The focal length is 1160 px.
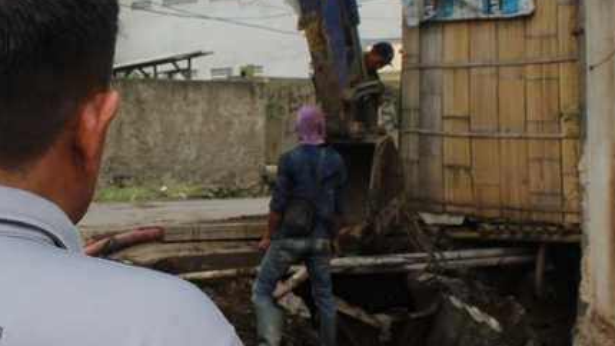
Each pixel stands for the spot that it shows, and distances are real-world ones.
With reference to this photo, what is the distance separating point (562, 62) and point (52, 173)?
7.90 meters

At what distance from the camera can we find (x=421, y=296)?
911cm

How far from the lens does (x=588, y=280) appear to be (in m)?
7.37

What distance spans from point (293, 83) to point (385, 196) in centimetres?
1221

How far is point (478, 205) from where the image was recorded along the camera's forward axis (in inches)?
372

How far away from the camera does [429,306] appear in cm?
903

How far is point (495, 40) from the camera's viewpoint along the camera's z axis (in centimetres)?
931

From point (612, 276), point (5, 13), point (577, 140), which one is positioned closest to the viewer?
point (5, 13)

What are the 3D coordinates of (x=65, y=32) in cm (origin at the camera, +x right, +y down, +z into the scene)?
(-27, -16, 128)

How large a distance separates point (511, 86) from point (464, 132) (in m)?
0.61

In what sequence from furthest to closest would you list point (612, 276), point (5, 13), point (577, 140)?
point (577, 140)
point (612, 276)
point (5, 13)

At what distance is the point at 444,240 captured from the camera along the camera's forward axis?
30.9 ft

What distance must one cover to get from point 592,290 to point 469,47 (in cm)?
288

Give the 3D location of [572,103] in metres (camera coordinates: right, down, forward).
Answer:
(1.91, -0.50, 8.68)

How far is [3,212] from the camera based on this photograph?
47.6 inches

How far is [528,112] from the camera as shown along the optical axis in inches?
355

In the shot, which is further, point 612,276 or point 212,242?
point 212,242

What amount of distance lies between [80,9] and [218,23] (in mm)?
38609

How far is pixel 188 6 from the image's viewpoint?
1611 inches

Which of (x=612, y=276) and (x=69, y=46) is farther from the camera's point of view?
(x=612, y=276)

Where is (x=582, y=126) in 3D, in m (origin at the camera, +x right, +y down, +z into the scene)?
(1.75, -0.30, 7.67)

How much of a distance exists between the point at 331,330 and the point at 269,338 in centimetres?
48

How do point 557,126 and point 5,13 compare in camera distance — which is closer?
point 5,13
